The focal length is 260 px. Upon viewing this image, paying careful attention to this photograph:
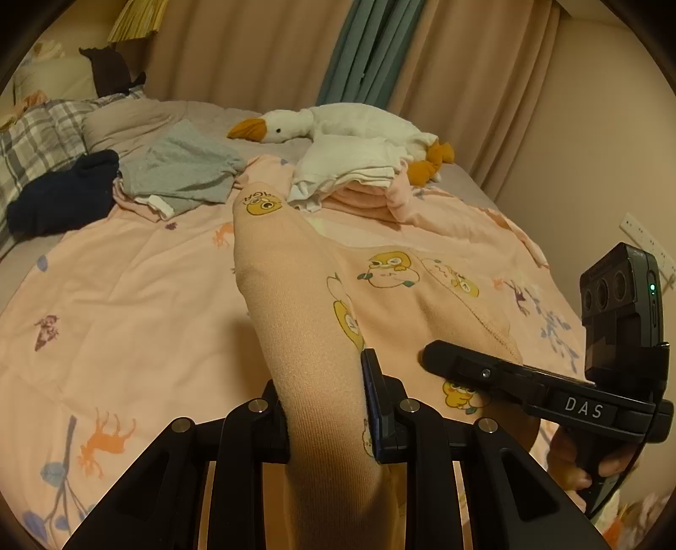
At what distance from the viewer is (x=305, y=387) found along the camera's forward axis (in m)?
0.08

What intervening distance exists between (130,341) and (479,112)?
1.77m

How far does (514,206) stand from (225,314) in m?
1.79

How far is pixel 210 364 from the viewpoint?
0.24m

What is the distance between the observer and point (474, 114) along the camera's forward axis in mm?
1108

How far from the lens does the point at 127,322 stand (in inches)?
9.26

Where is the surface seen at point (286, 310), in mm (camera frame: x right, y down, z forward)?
(-19, 8, 99)

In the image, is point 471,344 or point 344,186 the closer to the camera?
point 471,344

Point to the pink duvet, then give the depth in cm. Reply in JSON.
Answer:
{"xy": [127, 275], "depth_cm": 28.2}

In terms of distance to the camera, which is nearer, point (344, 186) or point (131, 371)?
point (131, 371)

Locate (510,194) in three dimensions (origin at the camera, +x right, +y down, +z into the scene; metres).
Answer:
(1.180, -0.650, 1.392)

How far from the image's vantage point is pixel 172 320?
0.26 meters

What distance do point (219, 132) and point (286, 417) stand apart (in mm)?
960

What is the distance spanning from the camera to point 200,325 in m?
0.27

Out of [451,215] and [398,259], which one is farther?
[451,215]

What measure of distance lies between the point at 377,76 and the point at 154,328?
1396 mm

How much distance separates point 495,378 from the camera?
107mm

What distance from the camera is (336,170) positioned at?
0.52 metres
